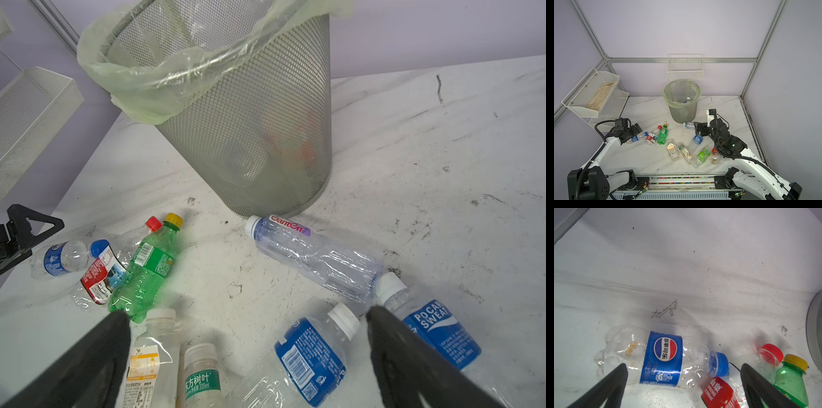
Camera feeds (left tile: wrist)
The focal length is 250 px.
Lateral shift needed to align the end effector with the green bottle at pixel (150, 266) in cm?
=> Left: 14.1 cm
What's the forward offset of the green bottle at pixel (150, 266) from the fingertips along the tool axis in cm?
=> 22.6 cm
